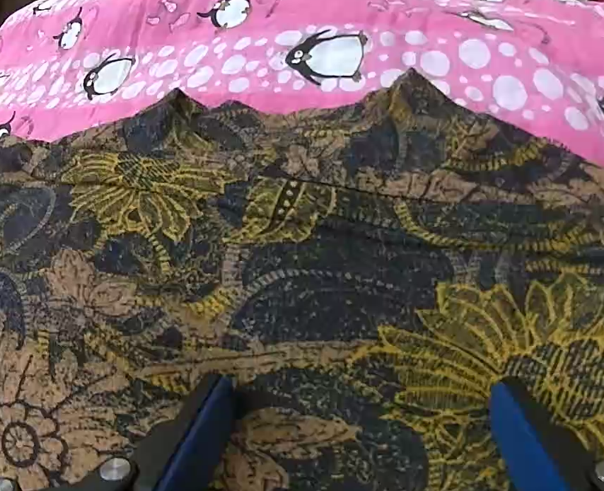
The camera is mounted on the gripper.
> What depth would a depth sensor at the camera report for the pink penguin blanket at (519, 68) (metres)? Just the number.
0.203
> Could you estimate how far the point at (492, 380) is from the camera (metres)? Just the number.
0.110
